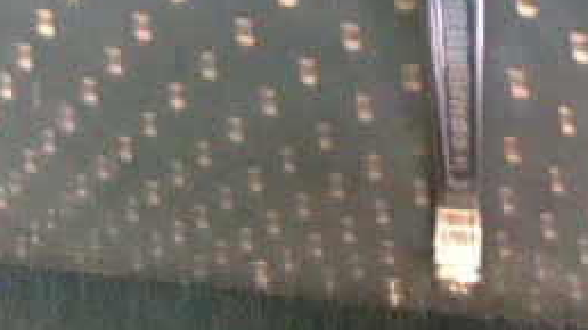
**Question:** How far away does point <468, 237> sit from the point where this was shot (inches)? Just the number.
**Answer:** 8.2

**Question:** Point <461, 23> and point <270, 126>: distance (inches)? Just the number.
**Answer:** 2.7

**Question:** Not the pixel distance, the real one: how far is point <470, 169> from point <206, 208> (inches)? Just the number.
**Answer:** 3.7

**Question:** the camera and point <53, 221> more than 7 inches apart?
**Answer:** Yes

